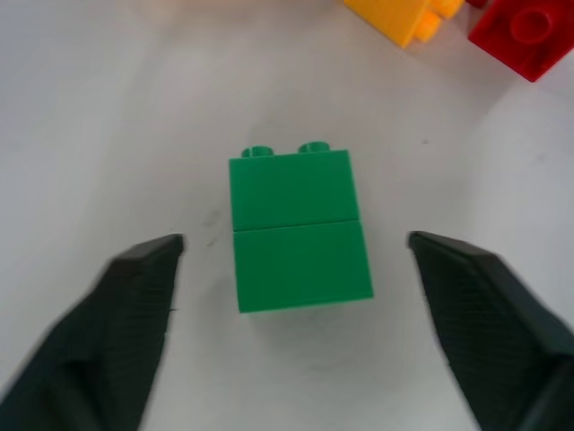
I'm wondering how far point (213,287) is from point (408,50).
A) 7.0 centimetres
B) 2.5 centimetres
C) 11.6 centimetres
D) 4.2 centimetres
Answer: C
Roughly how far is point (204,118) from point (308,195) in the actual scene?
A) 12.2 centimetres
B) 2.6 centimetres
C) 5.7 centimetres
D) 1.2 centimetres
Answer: C
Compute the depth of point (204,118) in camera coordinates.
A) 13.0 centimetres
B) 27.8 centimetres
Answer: A
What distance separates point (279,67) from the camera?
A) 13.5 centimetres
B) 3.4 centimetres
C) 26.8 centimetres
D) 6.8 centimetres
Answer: A
